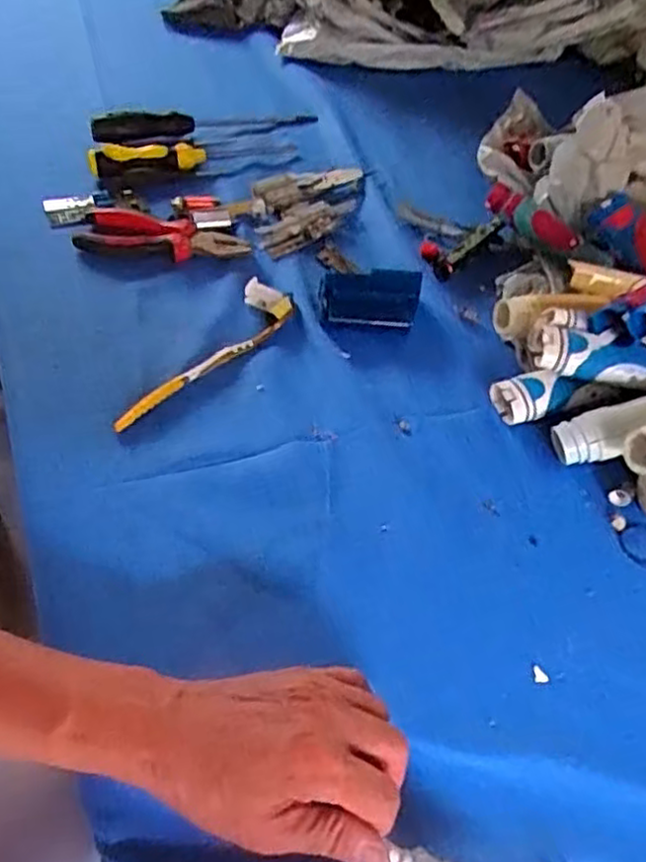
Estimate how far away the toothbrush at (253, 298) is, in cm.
53.4
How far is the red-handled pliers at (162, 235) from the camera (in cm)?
63.0
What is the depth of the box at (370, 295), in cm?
56.8
